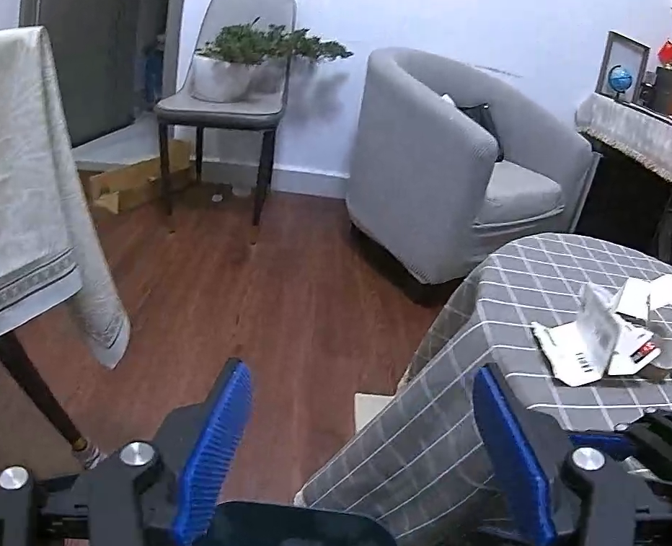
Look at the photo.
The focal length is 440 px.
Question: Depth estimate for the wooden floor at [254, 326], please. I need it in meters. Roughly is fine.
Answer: roughly 1.1 m

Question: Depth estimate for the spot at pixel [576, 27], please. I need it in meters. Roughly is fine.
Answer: roughly 1.4 m

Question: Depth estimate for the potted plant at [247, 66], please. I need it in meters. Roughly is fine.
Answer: roughly 1.3 m

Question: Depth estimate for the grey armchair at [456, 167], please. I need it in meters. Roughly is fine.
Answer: roughly 1.0 m

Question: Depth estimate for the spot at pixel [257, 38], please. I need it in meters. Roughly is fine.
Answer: roughly 1.2 m

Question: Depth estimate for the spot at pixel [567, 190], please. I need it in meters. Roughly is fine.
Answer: roughly 1.4 m

